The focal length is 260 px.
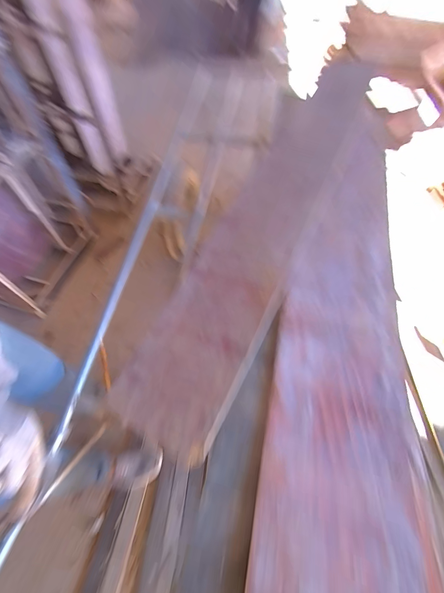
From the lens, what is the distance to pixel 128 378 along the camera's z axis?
2.212 feet

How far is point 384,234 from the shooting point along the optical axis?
0.758m

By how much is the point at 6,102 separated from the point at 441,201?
7.619 feet

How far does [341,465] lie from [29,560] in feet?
3.407

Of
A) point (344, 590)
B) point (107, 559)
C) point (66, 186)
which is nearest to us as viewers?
point (344, 590)

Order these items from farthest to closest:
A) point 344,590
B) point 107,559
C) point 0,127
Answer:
1. point 0,127
2. point 107,559
3. point 344,590

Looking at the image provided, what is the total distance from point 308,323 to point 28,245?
4.420ft

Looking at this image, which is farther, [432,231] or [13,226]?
[432,231]

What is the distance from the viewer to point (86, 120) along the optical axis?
1.173m

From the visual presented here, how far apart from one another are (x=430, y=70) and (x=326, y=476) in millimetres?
2352

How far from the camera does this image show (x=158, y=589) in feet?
2.653

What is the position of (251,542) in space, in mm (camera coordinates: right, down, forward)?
(53, 432, 454)

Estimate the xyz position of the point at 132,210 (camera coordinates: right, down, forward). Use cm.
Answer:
(-54.8, -52.1, 157.4)

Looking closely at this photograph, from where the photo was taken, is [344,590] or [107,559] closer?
[344,590]

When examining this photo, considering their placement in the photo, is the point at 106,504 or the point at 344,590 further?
the point at 106,504

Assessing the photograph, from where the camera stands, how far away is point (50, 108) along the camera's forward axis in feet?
4.022

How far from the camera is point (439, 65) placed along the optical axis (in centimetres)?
156.7

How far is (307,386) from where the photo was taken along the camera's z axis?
598 mm

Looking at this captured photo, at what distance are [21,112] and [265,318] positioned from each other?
54.39 inches

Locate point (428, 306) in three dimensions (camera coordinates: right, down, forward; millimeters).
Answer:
(956, 45, 1197)

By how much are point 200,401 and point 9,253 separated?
1.208m

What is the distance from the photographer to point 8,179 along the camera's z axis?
3.375ft

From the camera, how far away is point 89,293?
1372 mm
